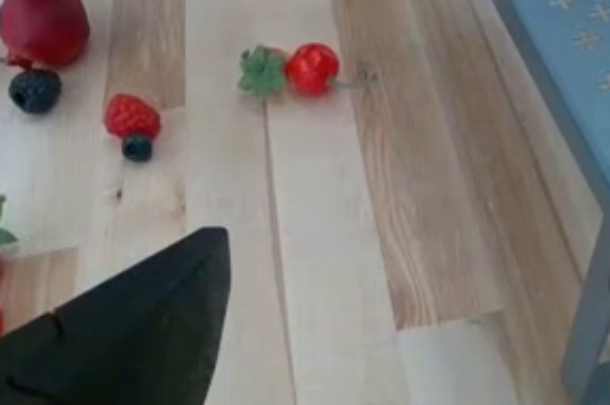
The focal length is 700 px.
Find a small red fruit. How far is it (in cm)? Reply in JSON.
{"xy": [131, 116], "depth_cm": 34.7}
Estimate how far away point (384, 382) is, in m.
0.262
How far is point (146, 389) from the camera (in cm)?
7.7
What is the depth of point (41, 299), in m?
0.305
